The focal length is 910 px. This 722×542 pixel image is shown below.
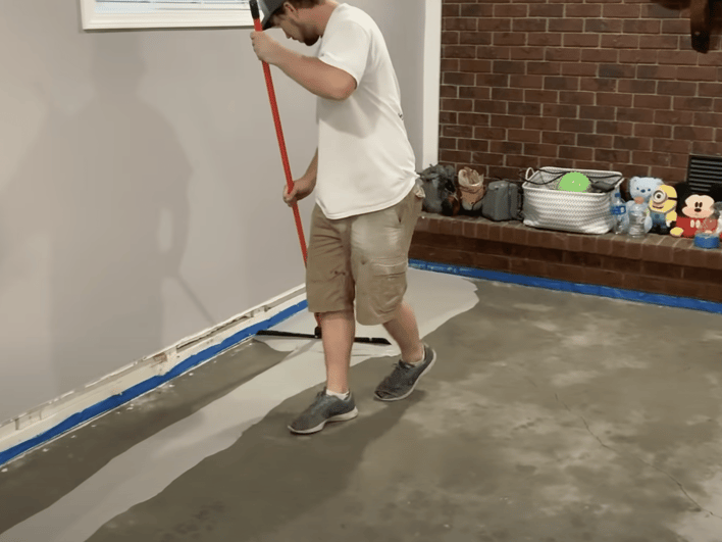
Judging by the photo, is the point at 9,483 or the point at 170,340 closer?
the point at 9,483

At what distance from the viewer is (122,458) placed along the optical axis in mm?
2675

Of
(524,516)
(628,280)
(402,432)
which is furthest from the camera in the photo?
(628,280)

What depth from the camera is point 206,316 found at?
11.3 feet

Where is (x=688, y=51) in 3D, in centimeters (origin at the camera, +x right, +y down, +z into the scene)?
(154, -103, 424)

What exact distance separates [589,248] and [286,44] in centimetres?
167

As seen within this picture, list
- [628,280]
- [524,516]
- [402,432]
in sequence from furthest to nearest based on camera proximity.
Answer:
[628,280], [402,432], [524,516]

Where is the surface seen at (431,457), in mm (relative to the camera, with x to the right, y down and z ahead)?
(207, 546, 2650)

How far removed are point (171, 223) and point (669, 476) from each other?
1826 mm

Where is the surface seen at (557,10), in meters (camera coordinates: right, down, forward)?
(0.98, -1.30, 4.52)

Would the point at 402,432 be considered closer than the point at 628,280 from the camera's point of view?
Yes

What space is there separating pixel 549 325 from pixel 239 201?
4.55 ft

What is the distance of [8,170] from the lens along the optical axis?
2558 millimetres

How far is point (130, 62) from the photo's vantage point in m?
2.93

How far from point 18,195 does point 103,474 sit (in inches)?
32.6

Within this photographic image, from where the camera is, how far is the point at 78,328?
2877mm

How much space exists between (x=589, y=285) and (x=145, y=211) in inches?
86.6

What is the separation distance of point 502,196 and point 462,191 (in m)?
0.24

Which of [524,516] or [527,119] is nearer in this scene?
[524,516]

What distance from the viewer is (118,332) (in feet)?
9.97

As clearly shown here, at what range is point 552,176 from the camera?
14.7 ft

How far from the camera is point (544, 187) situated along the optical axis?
444 centimetres

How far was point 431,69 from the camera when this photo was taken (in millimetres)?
4909
